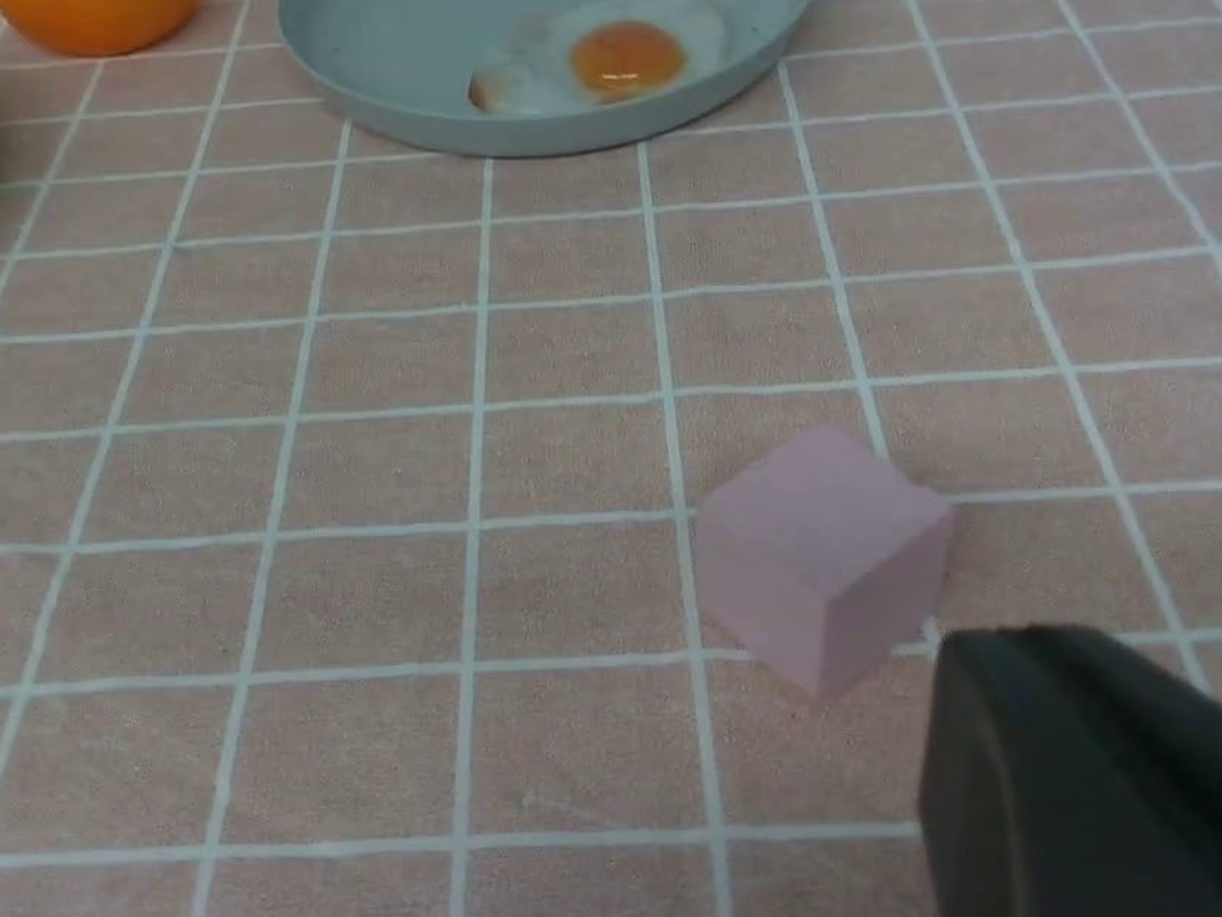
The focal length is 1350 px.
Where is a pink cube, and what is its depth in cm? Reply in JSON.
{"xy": [822, 535], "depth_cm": 25.6}
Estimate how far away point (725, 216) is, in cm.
38.9
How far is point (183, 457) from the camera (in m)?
0.341
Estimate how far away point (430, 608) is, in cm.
29.8
